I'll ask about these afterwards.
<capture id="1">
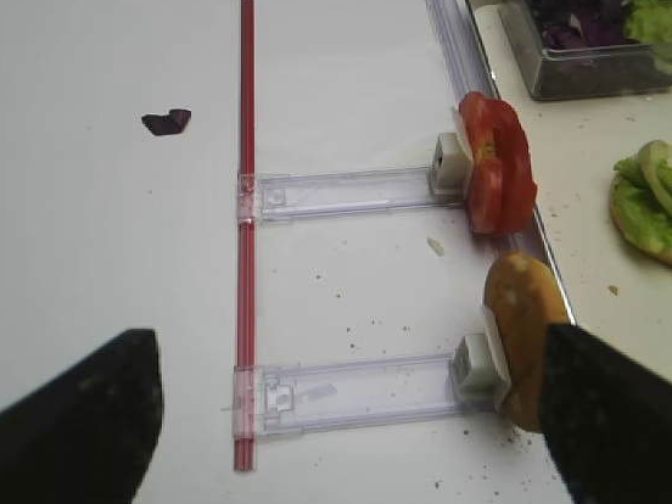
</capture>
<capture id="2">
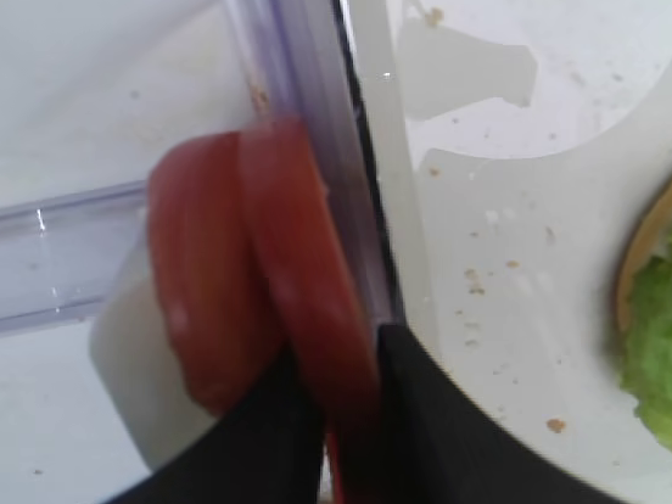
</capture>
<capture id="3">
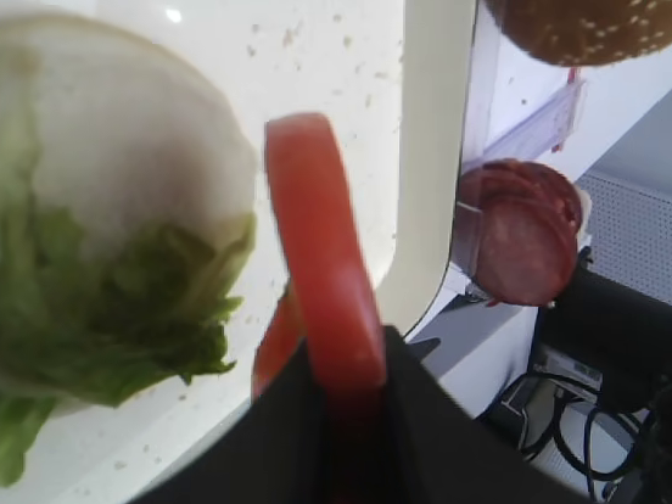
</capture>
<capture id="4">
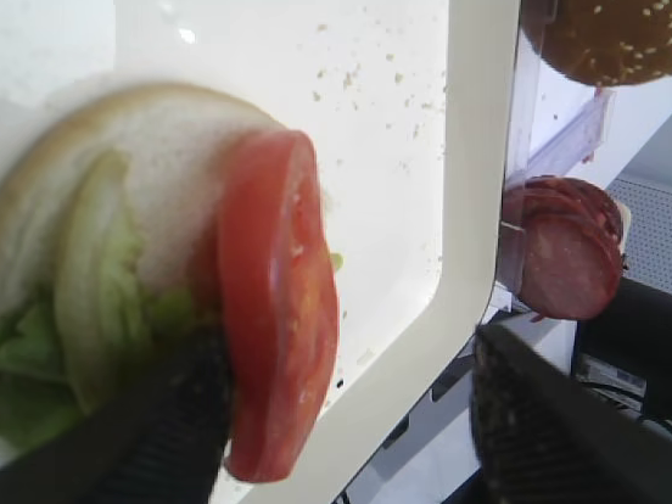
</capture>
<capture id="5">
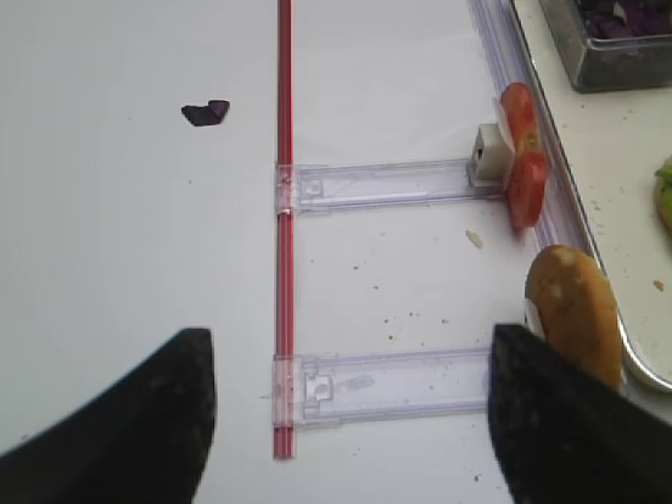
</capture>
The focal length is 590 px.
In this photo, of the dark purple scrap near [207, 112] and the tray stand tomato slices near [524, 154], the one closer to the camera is the tray stand tomato slices.
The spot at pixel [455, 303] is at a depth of 0.358 m.
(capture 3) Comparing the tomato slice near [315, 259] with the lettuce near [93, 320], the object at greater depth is the lettuce.
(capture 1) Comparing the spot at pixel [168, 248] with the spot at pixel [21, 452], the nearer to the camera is the spot at pixel [21, 452].
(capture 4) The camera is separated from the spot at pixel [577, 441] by 0.075 m.
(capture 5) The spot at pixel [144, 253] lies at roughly 0.388 m from the camera.
